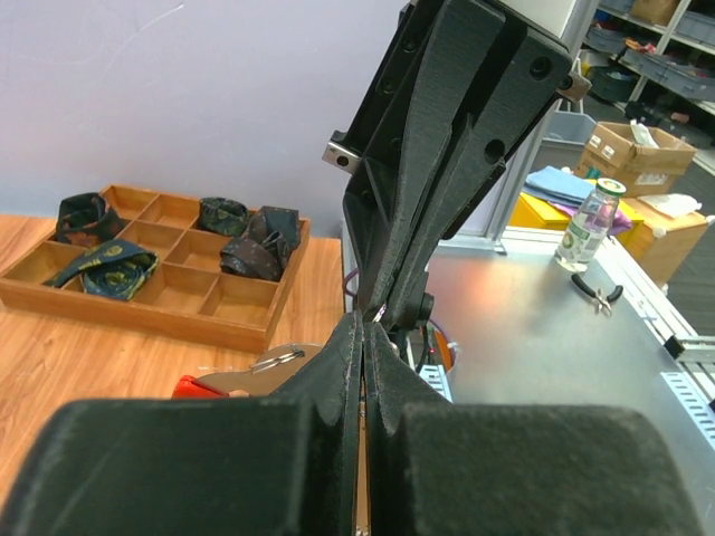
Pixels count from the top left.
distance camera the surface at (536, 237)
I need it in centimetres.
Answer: 89
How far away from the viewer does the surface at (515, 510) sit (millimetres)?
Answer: 30
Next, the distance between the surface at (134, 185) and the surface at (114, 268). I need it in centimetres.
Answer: 25
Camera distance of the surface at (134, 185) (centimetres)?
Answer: 75
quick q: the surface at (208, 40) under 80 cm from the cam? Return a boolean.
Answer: true
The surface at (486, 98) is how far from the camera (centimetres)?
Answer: 16
